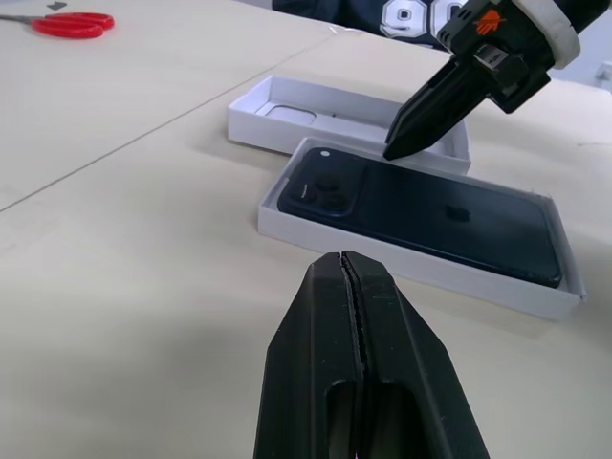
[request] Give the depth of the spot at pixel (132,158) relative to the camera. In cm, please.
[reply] roughly 26.7 cm
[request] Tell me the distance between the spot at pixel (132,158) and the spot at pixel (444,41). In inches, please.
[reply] roughly 8.6 in
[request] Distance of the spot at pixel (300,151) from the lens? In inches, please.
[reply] roughly 10.1 in
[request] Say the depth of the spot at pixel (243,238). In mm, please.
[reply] roughly 221 mm
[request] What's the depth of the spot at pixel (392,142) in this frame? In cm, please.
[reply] roughly 25.0 cm
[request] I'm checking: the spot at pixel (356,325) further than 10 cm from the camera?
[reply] no
